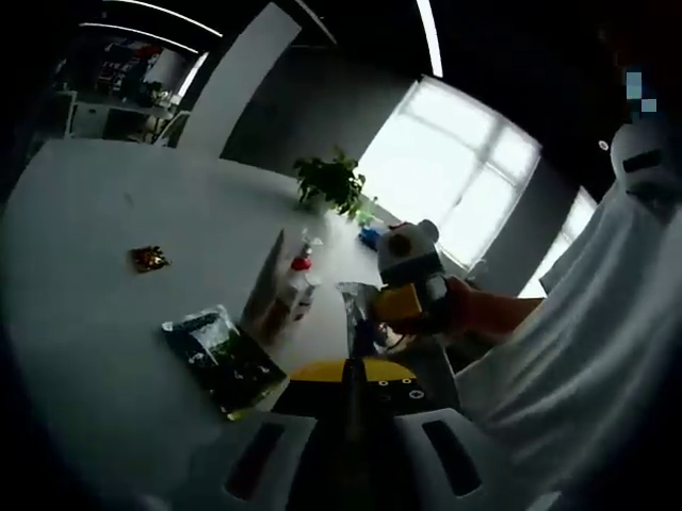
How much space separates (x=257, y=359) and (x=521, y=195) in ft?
8.979

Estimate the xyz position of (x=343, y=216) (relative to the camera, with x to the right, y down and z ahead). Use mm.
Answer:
(-14, -260, 1503)

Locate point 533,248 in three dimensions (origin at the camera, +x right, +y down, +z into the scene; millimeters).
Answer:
(2098, -75, 1877)

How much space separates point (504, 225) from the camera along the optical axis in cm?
200.2

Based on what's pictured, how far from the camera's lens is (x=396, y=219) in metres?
2.518

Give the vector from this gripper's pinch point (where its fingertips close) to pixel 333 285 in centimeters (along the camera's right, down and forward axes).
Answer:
(-3.2, 3.3, 49.3)

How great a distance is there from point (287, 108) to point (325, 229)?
2.753 meters

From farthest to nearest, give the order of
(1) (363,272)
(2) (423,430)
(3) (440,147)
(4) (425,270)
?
(3) (440,147) → (1) (363,272) → (4) (425,270) → (2) (423,430)

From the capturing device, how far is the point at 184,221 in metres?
0.437

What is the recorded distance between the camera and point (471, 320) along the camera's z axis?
0.290 metres

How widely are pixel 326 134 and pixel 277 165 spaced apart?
82.4 centimetres

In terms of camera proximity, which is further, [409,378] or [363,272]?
[363,272]

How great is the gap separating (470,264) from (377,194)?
1.358 metres

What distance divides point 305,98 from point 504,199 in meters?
2.920

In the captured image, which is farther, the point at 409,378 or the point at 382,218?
the point at 382,218

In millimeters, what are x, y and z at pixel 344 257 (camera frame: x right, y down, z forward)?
(-4, 7, 860)

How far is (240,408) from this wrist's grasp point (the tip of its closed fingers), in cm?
20.0

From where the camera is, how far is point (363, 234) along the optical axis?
4.111 feet

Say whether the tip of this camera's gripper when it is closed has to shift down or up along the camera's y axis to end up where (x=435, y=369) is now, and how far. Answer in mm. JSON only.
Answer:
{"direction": "down", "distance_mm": 114}

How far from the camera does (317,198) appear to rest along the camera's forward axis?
3.551 ft

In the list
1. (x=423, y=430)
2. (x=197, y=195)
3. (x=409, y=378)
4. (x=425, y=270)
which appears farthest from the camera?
(x=197, y=195)

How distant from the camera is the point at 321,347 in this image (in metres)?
0.386

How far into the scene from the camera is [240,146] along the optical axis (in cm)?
295.1

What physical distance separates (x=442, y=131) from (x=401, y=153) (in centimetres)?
58.9

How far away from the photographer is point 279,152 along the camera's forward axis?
2869mm

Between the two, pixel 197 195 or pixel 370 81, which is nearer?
pixel 197 195

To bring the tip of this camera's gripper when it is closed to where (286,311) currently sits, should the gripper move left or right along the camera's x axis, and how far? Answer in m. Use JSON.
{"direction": "left", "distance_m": 0.081}
